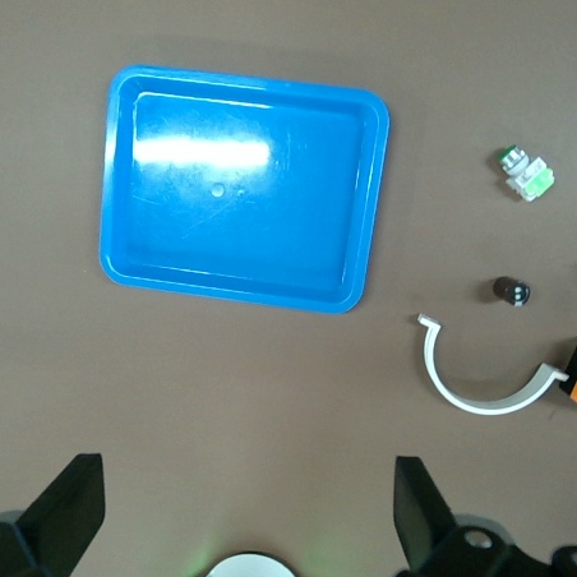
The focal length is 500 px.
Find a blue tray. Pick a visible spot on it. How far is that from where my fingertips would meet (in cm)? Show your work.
Where the fingertips would meet: at (248, 484), depth: about 16.4 cm
Blue tray: at (243, 180), depth: about 61.7 cm
Ahead = object depth - fingertip depth = 61.7 - 16.4 = 45.3 cm
Right of the fingertips: about -3.5 cm
Down from the fingertips: about -20.8 cm
Straight-line distance = sqrt(ahead^2 + right^2 + down^2) = sqrt(45.3^2 + (-3.5)^2 + (-20.8)^2) = 50.0 cm
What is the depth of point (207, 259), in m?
0.639
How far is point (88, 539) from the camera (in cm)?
13.9
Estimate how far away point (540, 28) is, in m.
0.562
